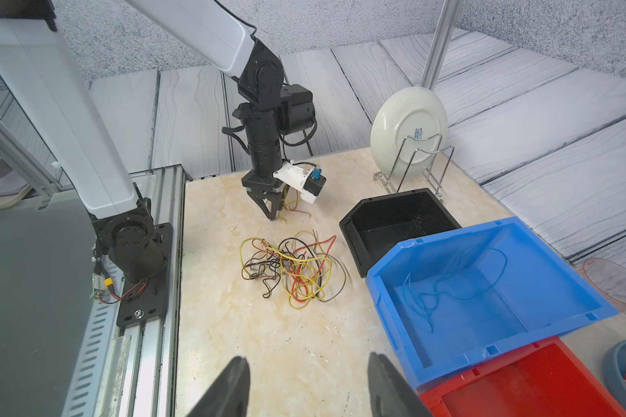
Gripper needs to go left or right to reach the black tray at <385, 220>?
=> right
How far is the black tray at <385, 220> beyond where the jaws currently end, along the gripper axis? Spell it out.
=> thirty-seven centimetres
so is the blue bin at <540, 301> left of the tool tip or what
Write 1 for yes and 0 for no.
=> 0
